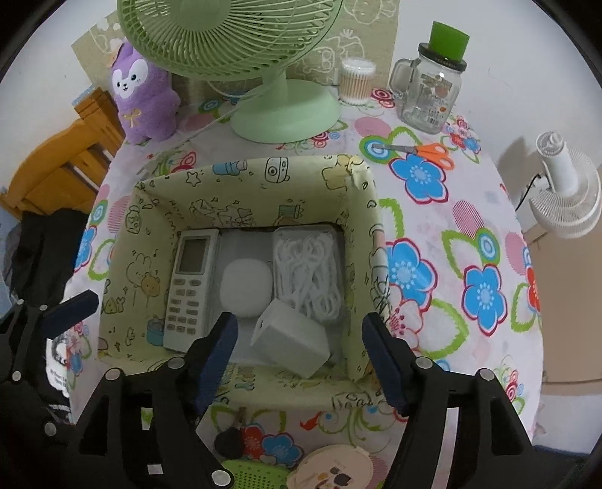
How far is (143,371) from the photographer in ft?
0.361

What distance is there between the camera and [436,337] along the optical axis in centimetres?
19.2

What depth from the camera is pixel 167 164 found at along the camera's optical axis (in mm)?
297

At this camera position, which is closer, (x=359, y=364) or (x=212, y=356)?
(x=212, y=356)

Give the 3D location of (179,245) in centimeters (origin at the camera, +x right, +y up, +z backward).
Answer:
(-12.2, 1.3, -21.4)

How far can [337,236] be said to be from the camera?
0.202m

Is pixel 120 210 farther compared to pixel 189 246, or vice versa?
pixel 120 210

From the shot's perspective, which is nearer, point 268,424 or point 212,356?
point 212,356

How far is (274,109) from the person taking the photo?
0.935 feet

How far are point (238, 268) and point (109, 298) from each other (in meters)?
0.117

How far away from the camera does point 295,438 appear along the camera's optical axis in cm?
16.9

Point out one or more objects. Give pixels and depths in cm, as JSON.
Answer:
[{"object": "fabric storage box", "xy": [240, 180], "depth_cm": 16.1}, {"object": "white charger block", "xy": [289, 340], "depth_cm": 14.8}]

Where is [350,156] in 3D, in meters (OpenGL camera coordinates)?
(0.035, 0.070, -0.148)

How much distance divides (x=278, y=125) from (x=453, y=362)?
0.358 m

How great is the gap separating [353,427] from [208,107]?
519 millimetres

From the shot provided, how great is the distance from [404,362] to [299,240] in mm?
147

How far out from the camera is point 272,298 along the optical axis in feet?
0.655

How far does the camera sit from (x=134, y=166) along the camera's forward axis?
12.03 inches
